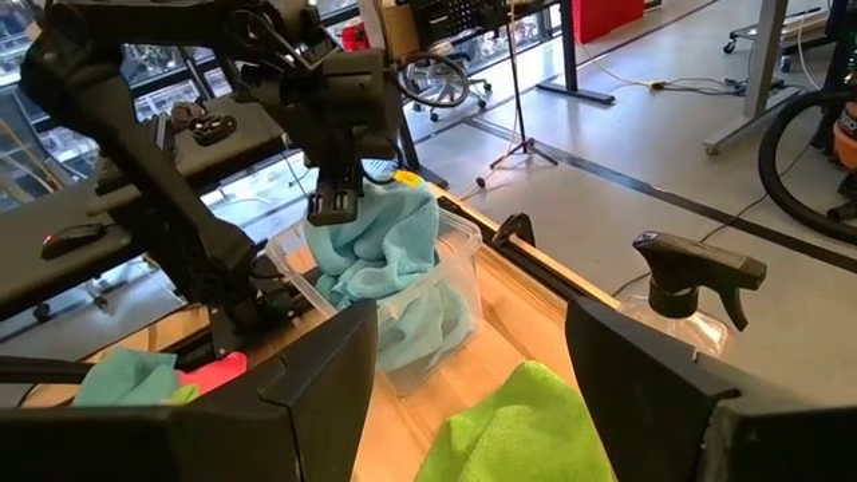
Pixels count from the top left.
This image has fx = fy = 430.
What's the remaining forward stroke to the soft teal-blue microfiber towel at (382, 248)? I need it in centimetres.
37.3 centimetres
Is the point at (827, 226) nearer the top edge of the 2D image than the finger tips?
Yes
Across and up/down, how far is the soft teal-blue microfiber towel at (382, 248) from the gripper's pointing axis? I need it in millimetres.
Left: 74 millimetres; down: 129 millimetres
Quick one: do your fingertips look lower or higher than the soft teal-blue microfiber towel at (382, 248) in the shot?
Lower
